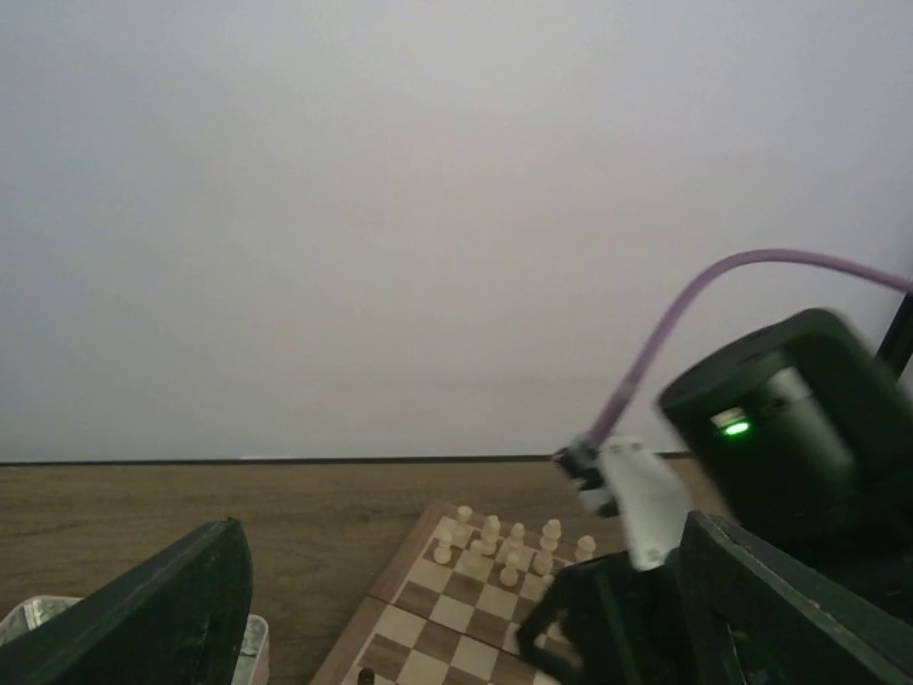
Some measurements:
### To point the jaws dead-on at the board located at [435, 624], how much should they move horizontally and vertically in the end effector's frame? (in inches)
Left: 0.9 in, down: 12.4 in

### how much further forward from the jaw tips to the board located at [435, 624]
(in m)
~0.238 m

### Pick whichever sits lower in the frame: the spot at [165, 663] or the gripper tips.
The spot at [165, 663]

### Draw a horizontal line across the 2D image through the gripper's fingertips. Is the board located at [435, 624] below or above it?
Below

